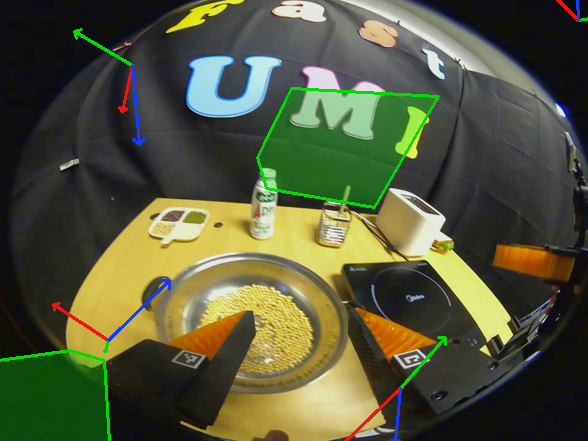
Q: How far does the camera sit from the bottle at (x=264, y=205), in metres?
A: Roughly 0.472 metres
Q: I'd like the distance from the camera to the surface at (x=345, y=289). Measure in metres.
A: Roughly 0.395 metres
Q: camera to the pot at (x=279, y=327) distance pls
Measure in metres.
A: Roughly 0.283 metres
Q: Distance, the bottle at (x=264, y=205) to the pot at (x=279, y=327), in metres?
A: Roughly 0.312 metres
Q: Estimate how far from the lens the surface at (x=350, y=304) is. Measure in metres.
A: Roughly 0.328 metres
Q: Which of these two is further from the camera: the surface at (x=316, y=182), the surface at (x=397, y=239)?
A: The surface at (x=316, y=182)
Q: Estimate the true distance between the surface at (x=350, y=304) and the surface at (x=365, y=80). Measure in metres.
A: Roughly 0.867 metres
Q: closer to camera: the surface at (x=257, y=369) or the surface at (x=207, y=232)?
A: The surface at (x=257, y=369)
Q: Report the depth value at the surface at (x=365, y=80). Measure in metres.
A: Roughly 0.552 metres
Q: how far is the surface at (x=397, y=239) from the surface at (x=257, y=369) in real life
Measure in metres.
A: Roughly 0.546 metres
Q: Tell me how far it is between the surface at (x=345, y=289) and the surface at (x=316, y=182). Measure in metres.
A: Roughly 0.522 metres
